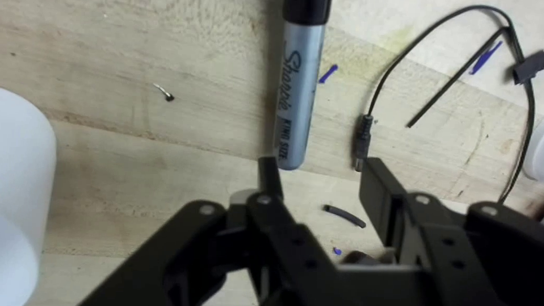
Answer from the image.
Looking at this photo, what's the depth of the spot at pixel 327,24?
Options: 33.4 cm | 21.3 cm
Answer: 21.3 cm
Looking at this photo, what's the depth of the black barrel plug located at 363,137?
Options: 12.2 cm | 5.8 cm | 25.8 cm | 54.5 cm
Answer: 25.8 cm
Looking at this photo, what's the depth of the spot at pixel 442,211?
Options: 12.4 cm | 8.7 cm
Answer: 12.4 cm
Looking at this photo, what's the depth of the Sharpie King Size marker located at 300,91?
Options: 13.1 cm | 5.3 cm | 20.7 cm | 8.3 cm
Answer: 20.7 cm
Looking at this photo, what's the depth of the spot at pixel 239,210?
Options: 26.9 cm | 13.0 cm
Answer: 13.0 cm
